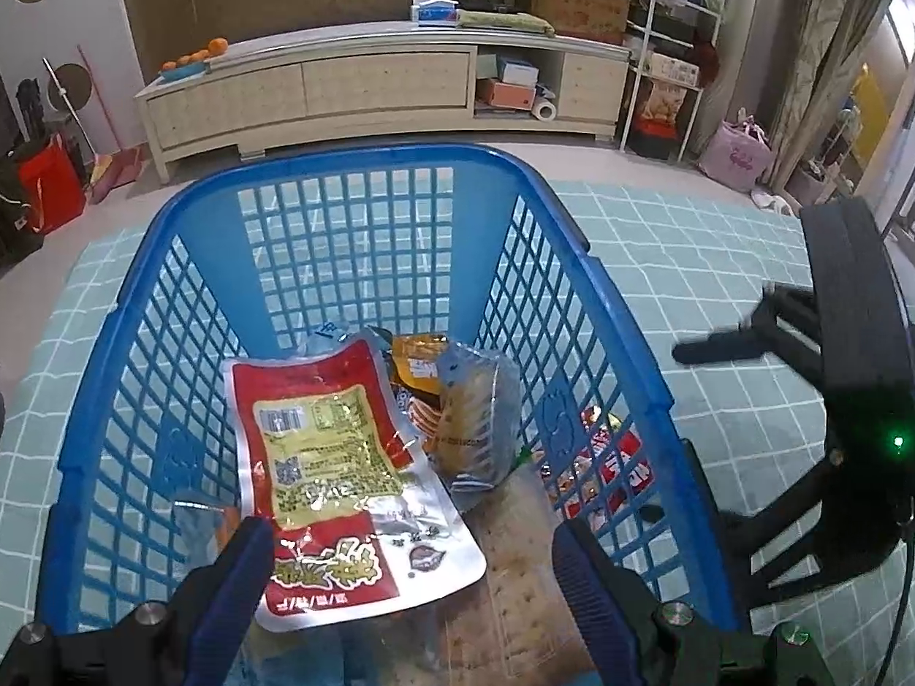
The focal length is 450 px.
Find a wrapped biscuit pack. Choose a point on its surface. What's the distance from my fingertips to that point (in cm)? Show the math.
Where the fingertips would meet: at (408, 520), depth ≈ 13.1 cm
Wrapped biscuit pack: at (473, 416), depth ≈ 17.4 cm
Ahead = object depth - fingertip depth = 17.4 - 13.1 = 4.3 cm
Right of the fingertips ≈ 2.5 cm
Down from the fingertips ≈ -2.9 cm
Total distance = sqrt(ahead^2 + right^2 + down^2) = sqrt(4.3^2 + 2.5^2 + (-2.9)^2) = 5.8 cm
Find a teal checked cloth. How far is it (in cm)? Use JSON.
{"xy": [696, 261], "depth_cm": 32.4}
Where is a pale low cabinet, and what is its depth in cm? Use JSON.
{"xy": [388, 87], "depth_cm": 117.6}
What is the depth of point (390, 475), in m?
0.181
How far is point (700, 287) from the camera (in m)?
0.305
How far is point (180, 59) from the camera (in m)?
1.037
